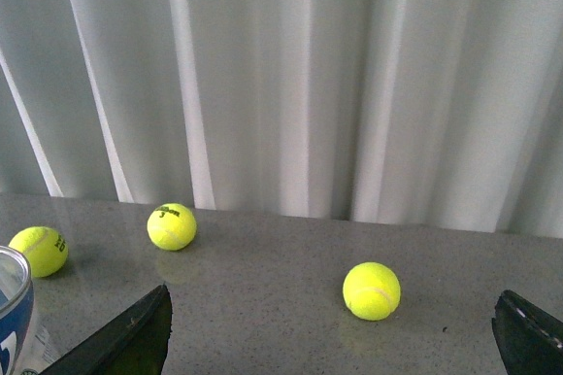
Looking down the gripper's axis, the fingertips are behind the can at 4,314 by 0.08 m.
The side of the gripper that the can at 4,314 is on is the left.
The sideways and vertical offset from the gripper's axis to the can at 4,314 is 0.17 m left and 0.08 m down.
